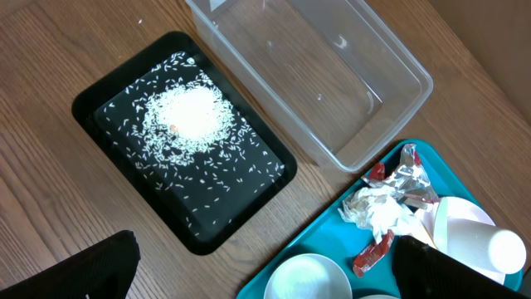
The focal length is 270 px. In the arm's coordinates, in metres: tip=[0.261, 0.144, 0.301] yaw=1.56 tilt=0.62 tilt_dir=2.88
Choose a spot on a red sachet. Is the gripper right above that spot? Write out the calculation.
Red sachet: pixel (375, 252)
Going straight down, the gripper lands at: (228, 202)
Gap right in the picture ≈ 0.218 m
Gap up in the picture ≈ -0.074 m
Picture right, in the arm's axes = (cos(yaw), sin(yaw)) = (cos(1.56), sin(1.56)) = (0.011, 1.000)
Picture up, in the arm's axes = (-sin(yaw), cos(yaw)) = (-1.000, 0.011)
Move = gap right × picture right + gap up × picture up = 0.218 × (0.011, 1.000) + (-0.074) × (-1.000, 0.011) = (0.076, 0.217) m
Goal = tip + move = (0.261, 0.144) + (0.076, 0.217) = (0.337, 0.361) m
Distance to move = √(0.076² + 0.217²) = 0.230 m
Lined up (within 0.02 m)? 0.230 ≥ 0.02, so no
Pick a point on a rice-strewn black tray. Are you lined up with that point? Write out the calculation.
Rice-strewn black tray: pixel (205, 189)
Going straight down, the gripper lands at: (228, 202)
Gap right in the picture ≈ -0.035 m
Gap up in the picture ≈ 0.018 m
Picture right, in the arm's axes = (cos(yaw), sin(yaw)) = (cos(1.56), sin(1.56)) = (0.011, 1.000)
Picture up, in the arm's axes = (-sin(yaw), cos(yaw)) = (-1.000, 0.011)
Move = gap right × picture right + gap up × picture up = -0.035 × (0.011, 1.000) + 0.018 × (-1.000, 0.011) = (-0.018, -0.035) m
Goal = tip + move = (0.261, 0.144) + (-0.018, -0.035) = (0.243, 0.109) m
Distance to move = √((-0.018)² + (-0.035)²) = 0.039 m
Lined up (within 0.02 m)? 0.039 ≥ 0.02, so no
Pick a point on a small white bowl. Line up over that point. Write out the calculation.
Small white bowl: pixel (309, 277)
Going straight down, the gripper lands at: (228, 202)
Gap right in the picture ≈ 0.118 m
Gap up in the picture ≈ -0.110 m
Picture right, in the arm's axes = (cos(yaw), sin(yaw)) = (cos(1.56), sin(1.56)) = (0.011, 1.000)
Picture up, in the arm's axes = (-sin(yaw), cos(yaw)) = (-1.000, 0.011)
Move = gap right × picture right + gap up × picture up = 0.118 × (0.011, 1.000) + (-0.110) × (-1.000, 0.011) = (0.111, 0.117) m
Goal = tip + move = (0.261, 0.144) + (0.111, 0.117) = (0.372, 0.261) m
Distance to move = √(0.111² + 0.117²) = 0.161 m
Lined up already (within 0.02 m)? 0.161 ≥ 0.02, so no
